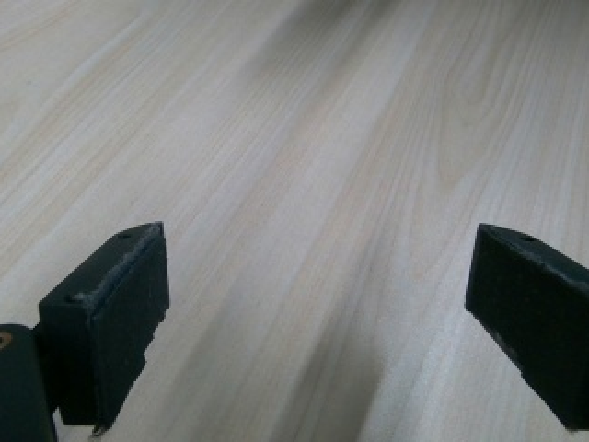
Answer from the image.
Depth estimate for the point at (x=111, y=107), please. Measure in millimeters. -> 160 millimetres.
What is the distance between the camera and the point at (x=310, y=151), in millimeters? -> 163 millimetres.
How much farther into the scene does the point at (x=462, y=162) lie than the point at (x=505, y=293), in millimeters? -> 85 millimetres.
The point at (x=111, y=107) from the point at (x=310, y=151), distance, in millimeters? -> 83 millimetres.
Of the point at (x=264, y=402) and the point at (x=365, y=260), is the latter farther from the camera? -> Yep.
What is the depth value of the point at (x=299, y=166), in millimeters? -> 159 millimetres.
